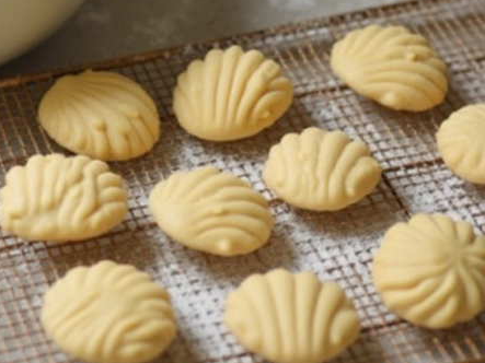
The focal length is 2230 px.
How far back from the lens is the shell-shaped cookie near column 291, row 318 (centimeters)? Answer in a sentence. The estimated depth of the shell-shaped cookie near column 291, row 318 from the camera is 80.5 centimetres.
